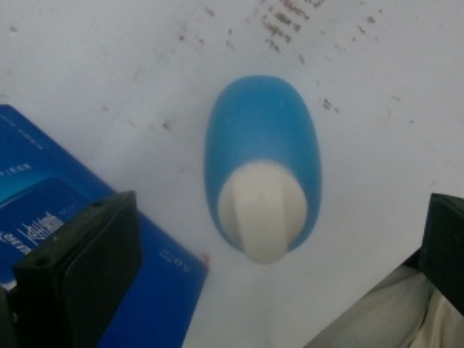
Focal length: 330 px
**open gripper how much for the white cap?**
around 31 mm

